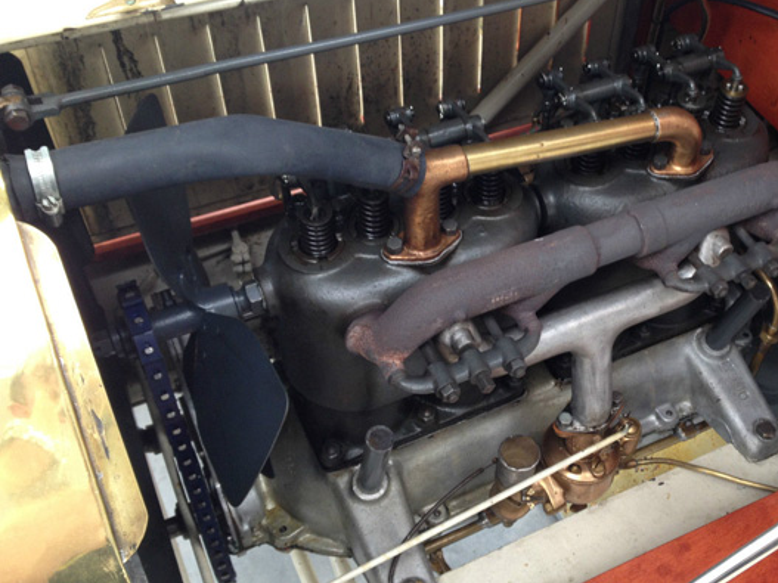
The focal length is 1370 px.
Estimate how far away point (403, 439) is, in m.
1.485
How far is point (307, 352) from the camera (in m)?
1.364
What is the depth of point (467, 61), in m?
1.606
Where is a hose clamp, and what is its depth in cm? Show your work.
Position in the image: (45, 185)
Opposite edges: (34, 151), (56, 225)
Size in the image = √((56 - 34)² + (225 - 151)²) = 77 px
True size ≈ 6.1 cm
Distance = focal length × true size / size in the image = 1370 × 6.1 / 77 = 108.5 cm
